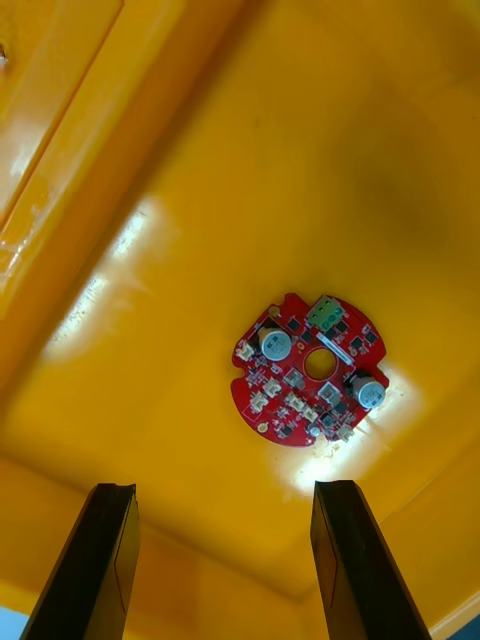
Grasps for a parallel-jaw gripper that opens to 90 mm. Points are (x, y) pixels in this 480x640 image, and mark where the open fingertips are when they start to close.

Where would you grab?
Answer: [[249, 430], [387, 365]]

